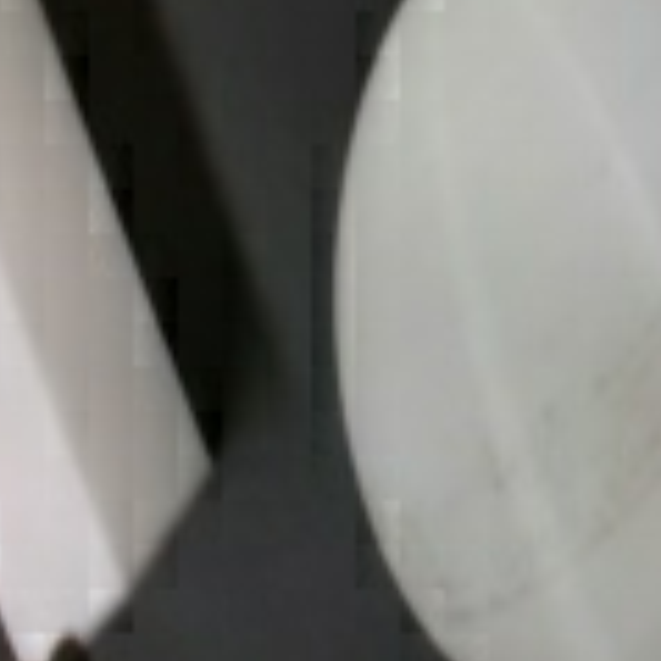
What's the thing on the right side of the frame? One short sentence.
It's a pale, whitish object with a rounded edge and faint curved lines, but I can't tell exactly what it is.
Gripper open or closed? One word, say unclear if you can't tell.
Unclear
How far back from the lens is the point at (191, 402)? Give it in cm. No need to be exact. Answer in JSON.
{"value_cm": 17}
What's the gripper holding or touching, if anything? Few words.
Can't tell from this view
